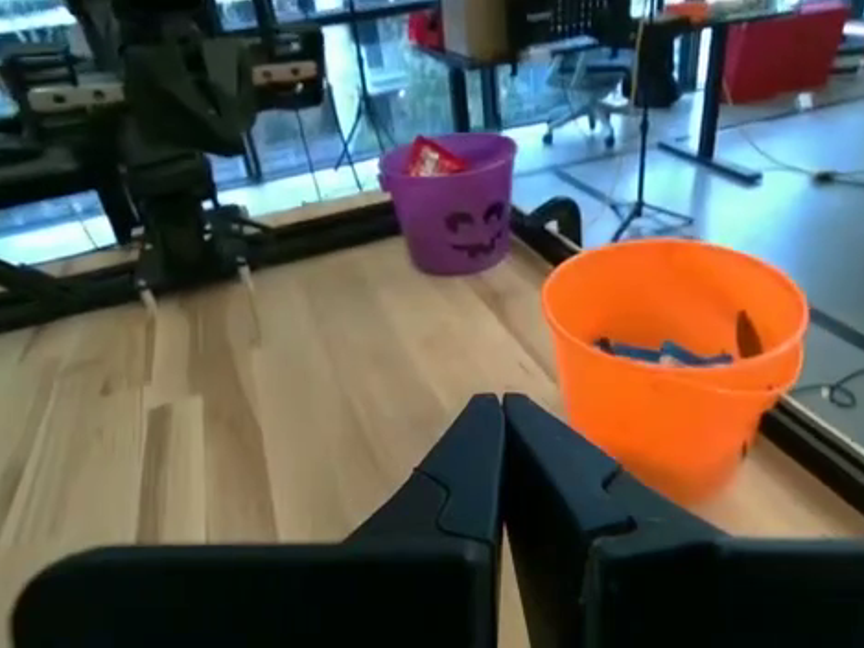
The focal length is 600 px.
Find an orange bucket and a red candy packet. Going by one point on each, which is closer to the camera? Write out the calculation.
Orange bucket: at (645, 291), depth ≈ 41.5 cm
Red candy packet: at (432, 161), depth ≈ 63.9 cm
Depths: 41.5 < 63.9
Answer: orange bucket
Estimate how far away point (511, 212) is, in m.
0.664
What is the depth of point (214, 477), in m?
0.420
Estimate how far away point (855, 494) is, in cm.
34.4
